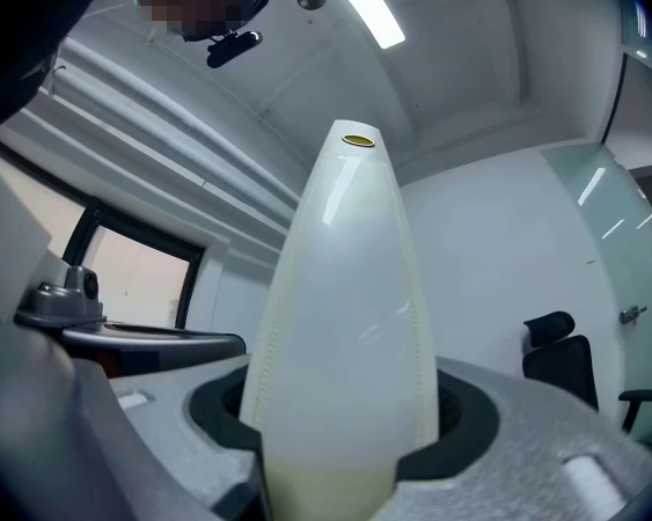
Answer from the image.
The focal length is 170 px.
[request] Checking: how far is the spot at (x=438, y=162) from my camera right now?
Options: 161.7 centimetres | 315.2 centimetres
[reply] 161.7 centimetres
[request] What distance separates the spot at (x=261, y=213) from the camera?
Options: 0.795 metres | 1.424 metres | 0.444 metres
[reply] 1.424 metres
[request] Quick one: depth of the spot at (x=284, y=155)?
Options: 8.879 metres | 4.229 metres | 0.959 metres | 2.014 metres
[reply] 2.014 metres
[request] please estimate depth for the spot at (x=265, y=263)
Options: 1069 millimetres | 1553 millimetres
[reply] 1553 millimetres
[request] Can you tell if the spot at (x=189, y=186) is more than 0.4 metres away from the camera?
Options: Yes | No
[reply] Yes
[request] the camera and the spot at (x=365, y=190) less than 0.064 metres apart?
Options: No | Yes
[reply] No
